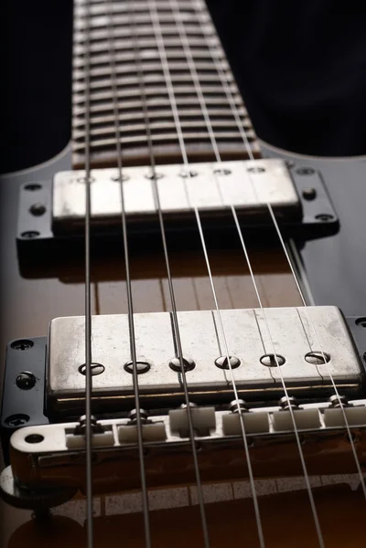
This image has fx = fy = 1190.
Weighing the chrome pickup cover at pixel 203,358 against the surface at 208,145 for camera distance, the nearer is the chrome pickup cover at pixel 203,358.
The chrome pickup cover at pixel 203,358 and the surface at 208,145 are 12 cm apart.
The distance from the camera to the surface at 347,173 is 37 cm.
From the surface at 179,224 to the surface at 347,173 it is 7 cm.
